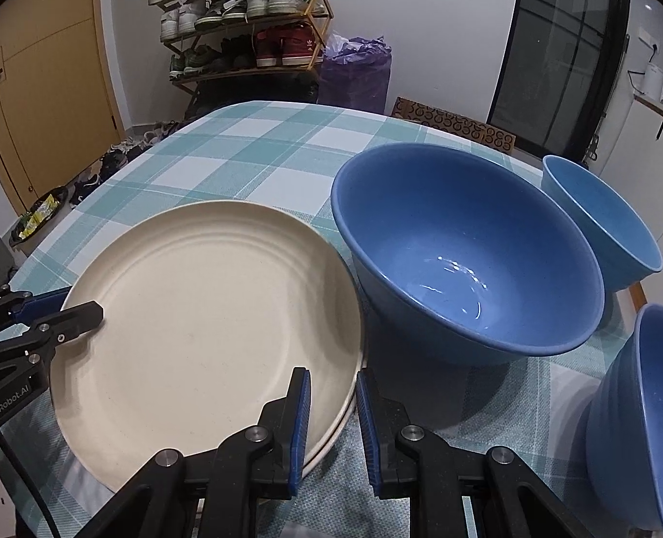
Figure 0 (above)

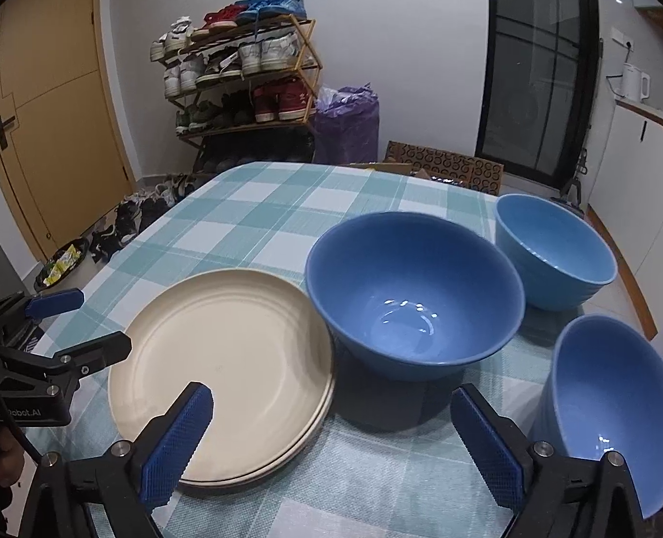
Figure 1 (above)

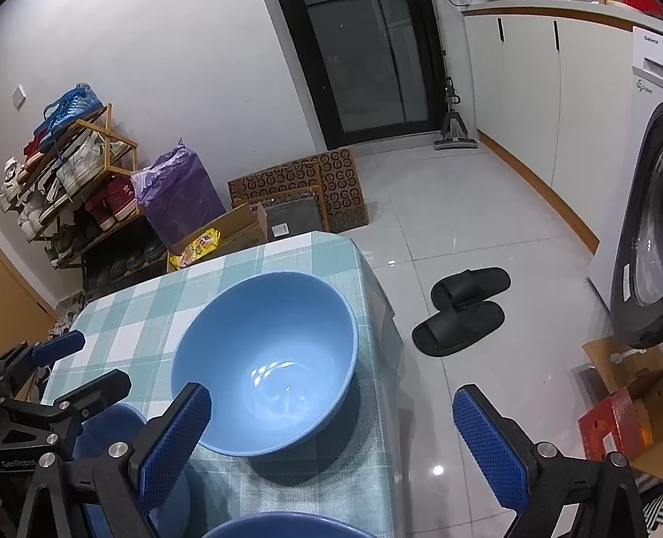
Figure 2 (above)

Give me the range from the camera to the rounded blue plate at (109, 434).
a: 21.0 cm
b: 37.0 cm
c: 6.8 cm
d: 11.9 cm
a
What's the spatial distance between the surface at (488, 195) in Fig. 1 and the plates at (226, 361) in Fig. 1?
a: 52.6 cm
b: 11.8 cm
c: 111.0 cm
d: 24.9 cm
a
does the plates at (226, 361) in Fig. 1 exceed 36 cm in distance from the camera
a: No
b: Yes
a
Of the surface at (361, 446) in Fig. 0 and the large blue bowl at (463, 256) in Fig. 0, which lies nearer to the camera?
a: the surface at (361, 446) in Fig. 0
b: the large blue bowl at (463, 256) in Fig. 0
a
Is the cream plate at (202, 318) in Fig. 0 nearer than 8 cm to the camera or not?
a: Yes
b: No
b
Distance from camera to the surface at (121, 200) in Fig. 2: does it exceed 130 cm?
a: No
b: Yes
a
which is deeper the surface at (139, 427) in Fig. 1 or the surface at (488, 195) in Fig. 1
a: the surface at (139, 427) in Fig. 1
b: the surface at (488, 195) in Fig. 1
b
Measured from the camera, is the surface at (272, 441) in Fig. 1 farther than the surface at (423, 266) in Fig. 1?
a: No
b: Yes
a
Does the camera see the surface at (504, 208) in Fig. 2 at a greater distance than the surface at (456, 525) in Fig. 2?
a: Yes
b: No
a
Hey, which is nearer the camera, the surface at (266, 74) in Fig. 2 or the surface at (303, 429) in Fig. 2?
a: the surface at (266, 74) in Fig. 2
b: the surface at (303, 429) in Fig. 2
b
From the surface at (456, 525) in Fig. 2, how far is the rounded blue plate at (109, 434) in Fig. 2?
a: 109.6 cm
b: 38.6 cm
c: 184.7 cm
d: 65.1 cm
d
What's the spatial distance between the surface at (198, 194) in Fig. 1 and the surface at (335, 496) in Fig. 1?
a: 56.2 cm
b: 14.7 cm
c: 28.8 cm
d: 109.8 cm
a
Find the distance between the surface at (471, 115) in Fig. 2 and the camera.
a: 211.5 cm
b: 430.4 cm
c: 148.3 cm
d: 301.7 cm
c
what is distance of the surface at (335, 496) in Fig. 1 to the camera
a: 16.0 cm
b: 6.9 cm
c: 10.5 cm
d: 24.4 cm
a
